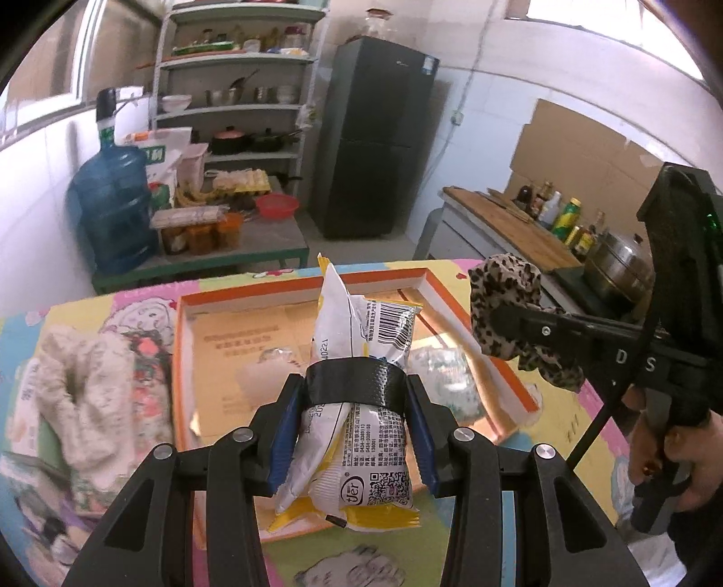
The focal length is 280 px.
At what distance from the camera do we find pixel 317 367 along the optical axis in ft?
0.348

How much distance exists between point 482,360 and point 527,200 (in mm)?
1291

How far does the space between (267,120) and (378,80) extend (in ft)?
2.753

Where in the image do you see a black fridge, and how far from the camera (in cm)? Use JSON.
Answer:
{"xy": [375, 140], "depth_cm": 158.3}

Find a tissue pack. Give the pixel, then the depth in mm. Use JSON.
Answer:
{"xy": [443, 375], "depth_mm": 232}

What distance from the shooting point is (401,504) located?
0.078m

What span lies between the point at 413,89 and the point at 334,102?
53.3 centimetres

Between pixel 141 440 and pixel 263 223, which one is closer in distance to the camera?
pixel 141 440

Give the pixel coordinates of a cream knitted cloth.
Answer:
(86,384)

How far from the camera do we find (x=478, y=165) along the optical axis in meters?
1.453

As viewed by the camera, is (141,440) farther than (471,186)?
No

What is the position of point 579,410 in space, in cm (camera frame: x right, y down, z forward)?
(29.3, 13.2, 26.1)

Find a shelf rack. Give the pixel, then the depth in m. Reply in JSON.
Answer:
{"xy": [235, 108], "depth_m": 1.255}

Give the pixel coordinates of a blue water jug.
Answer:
(113,212)

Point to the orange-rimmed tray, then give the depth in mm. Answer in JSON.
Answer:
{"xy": [181, 352], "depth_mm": 208}

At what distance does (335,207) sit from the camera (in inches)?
72.60

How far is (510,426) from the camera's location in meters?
0.236

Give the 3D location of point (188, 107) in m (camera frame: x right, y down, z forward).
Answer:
(-1.080, -1.296, 1.184)

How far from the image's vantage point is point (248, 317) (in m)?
0.277

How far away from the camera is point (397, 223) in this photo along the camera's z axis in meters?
2.191

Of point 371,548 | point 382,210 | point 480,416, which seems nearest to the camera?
point 371,548

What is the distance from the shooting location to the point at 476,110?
1.316m

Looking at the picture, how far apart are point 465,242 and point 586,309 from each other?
0.568 meters
